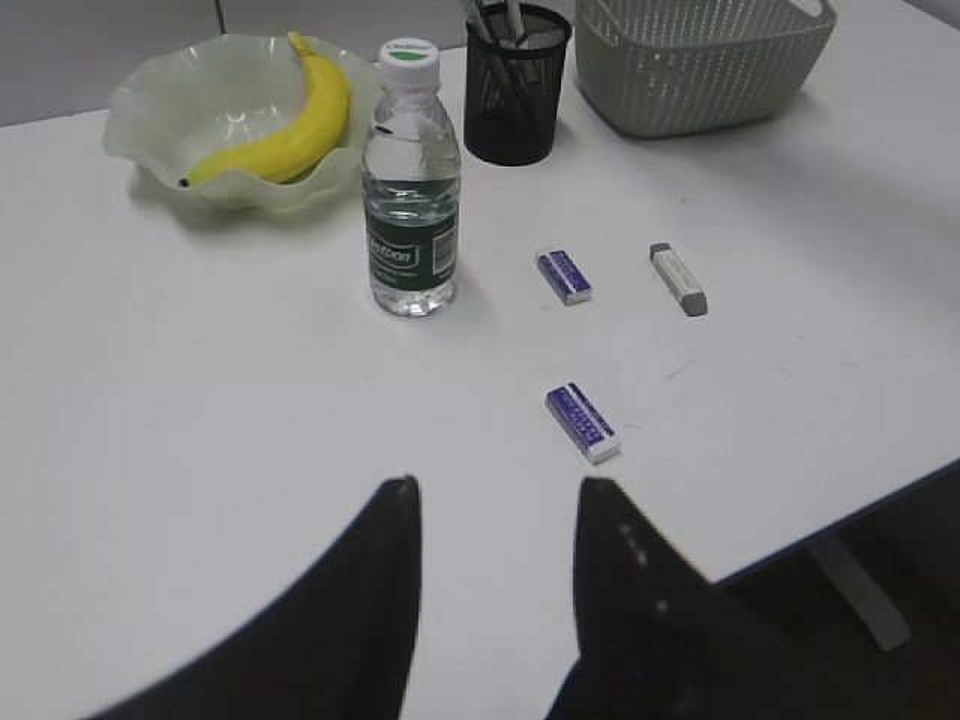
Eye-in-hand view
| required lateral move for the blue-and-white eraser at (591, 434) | Right. |
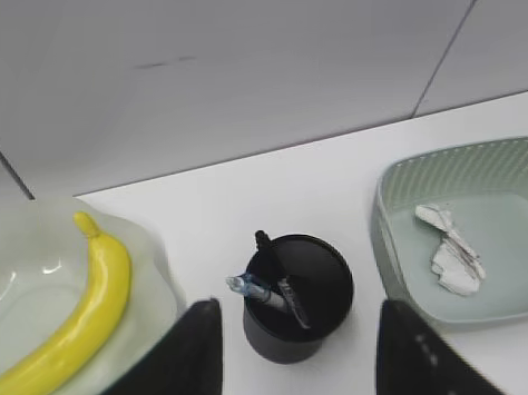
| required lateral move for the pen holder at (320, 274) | Right. |
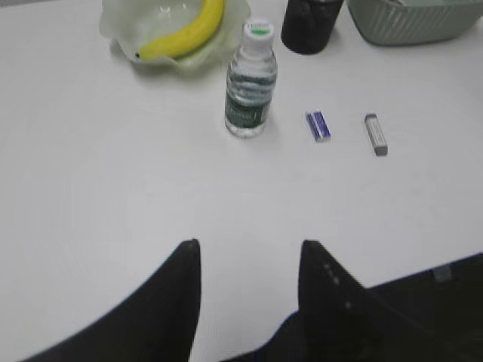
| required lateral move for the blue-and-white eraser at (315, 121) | Right. |
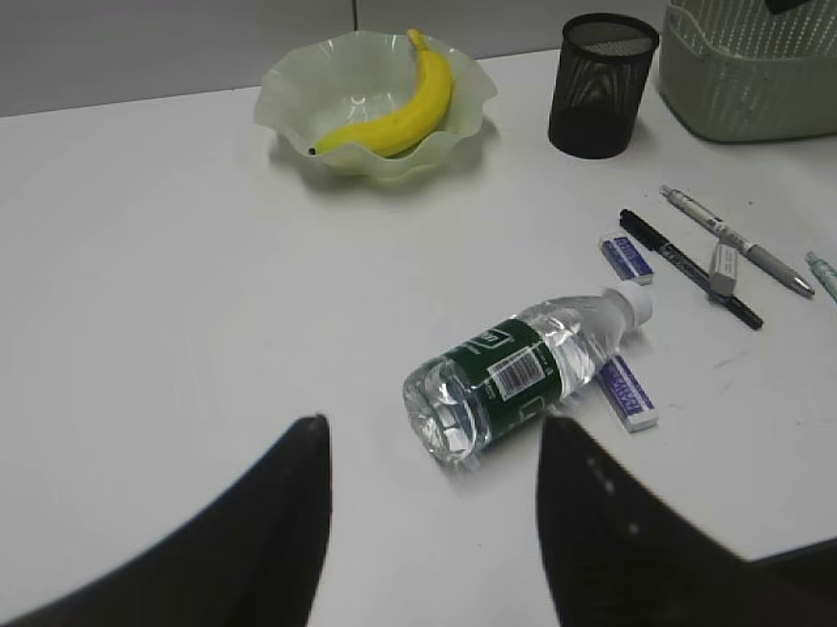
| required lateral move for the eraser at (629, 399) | Right. |
